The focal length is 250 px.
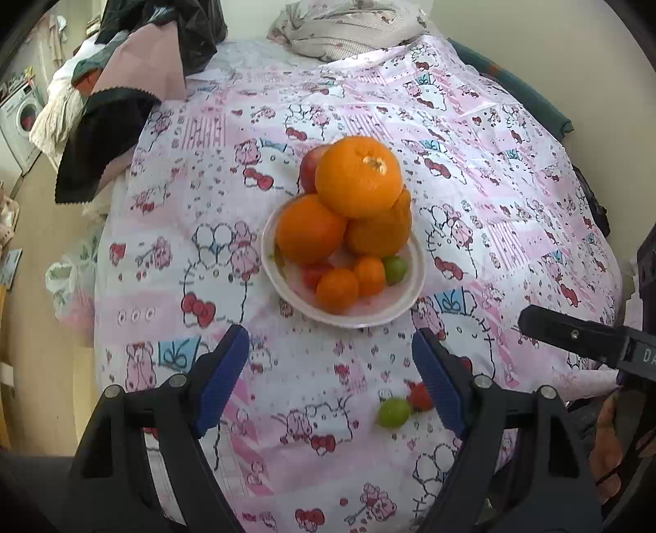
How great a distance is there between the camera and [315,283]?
0.266m

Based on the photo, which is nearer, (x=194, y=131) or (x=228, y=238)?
(x=228, y=238)

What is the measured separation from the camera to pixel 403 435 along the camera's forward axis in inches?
8.06

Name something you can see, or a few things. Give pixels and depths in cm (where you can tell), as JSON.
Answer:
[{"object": "pink cartoon-print cloth", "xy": [512, 205], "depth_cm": 42.4}, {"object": "red apple", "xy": [312, 163]}, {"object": "folded grey cloth", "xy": [348, 29]}, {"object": "white bowl", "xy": [404, 304], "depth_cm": 26.3}, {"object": "loose green fruit", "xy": [393, 411], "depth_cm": 20.1}, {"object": "small red fruit", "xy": [420, 395], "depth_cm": 21.7}]

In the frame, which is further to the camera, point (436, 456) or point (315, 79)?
point (315, 79)

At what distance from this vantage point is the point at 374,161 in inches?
7.81

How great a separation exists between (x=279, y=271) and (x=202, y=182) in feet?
0.626

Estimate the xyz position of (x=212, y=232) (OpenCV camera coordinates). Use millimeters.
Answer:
(-145, -37, 287)

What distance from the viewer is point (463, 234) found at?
36.1 cm

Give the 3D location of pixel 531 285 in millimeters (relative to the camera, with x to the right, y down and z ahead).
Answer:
(339, 39, 323)

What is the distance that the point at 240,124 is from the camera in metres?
0.407

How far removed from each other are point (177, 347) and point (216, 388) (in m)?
0.176

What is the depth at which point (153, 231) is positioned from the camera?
0.884ft

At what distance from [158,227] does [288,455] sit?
11.99 inches

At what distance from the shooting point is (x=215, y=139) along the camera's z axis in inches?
14.72

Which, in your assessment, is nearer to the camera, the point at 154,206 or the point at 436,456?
the point at 436,456

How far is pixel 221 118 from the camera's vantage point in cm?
40.1

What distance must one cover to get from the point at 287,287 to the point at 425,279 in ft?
0.520
